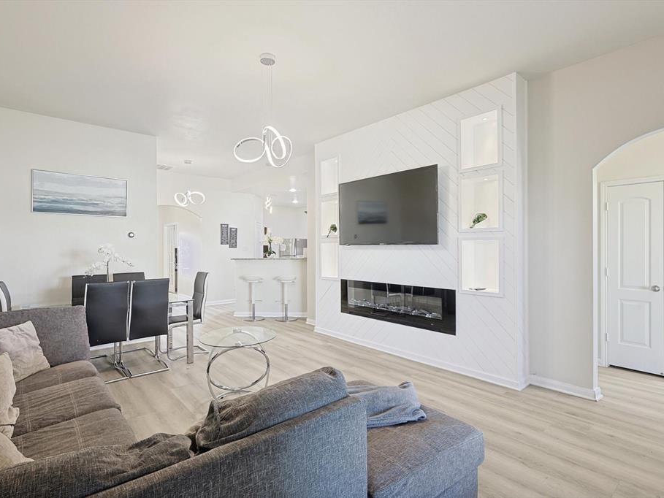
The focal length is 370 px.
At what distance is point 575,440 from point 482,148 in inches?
114

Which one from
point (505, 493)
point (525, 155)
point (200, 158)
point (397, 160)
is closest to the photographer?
point (505, 493)

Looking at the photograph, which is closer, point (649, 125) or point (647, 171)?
point (649, 125)

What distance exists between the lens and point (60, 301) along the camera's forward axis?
185 inches

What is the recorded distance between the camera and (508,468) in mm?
2314

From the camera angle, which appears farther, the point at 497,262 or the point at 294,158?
the point at 294,158

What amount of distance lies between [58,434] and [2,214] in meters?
3.95

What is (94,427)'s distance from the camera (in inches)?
72.8

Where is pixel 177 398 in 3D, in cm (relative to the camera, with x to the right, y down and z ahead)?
(-141, 136, 330)

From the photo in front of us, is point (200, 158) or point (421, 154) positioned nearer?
point (421, 154)

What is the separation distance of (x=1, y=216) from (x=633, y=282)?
293 inches

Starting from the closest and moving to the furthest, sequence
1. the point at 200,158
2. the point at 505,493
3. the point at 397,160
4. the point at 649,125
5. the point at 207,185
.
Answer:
the point at 505,493 → the point at 649,125 → the point at 397,160 → the point at 200,158 → the point at 207,185

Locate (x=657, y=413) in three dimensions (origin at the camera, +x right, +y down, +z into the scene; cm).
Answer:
(266, 135, 310)

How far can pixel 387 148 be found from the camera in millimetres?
4908

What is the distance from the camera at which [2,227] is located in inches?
172

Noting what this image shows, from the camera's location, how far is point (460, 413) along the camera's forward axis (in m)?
3.05

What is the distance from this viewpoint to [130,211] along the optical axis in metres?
5.35

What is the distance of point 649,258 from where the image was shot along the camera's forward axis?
13.4ft

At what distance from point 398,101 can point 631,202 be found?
9.26ft

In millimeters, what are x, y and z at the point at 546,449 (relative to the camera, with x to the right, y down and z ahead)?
(1440, 1353, 2532)

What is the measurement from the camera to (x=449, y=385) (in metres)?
3.71

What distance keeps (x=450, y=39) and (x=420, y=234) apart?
205cm

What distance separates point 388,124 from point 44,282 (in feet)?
16.3
